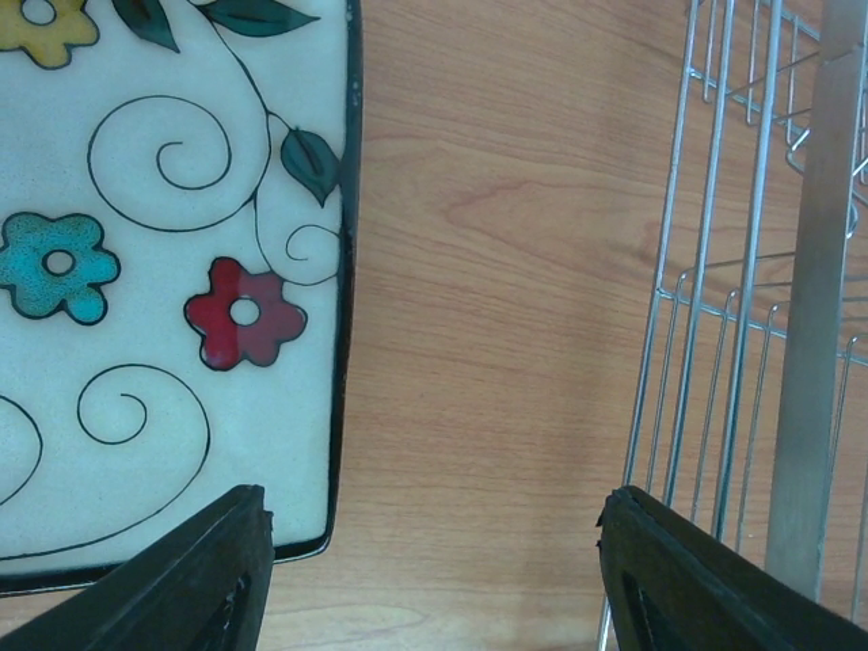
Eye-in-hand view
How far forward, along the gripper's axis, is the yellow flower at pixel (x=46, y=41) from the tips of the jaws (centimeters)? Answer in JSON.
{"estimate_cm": 11.5}
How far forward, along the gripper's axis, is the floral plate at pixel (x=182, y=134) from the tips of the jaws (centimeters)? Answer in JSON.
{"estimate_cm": 11.7}
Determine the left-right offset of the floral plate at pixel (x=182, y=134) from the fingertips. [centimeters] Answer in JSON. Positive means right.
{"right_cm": -8.7}
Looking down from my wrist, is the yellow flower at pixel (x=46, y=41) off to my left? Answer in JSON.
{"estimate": true}
